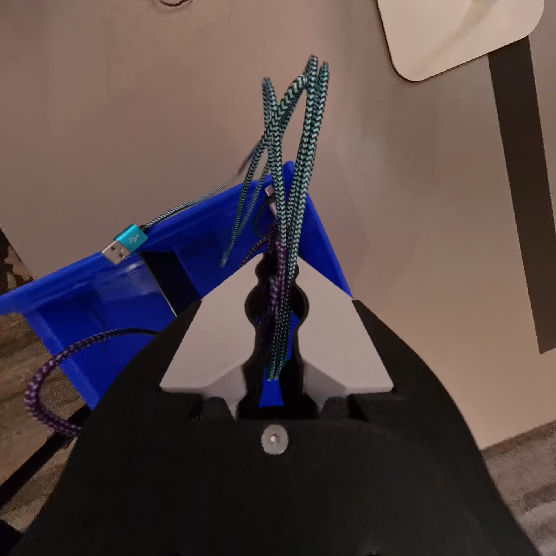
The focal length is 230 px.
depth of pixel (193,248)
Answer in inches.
Around 10.8 in.
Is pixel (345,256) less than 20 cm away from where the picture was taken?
No.
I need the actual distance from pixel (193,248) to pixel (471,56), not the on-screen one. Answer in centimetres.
Around 37.1 cm.
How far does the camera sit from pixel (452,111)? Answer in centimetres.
Around 26.6 cm.
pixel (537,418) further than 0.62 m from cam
No.
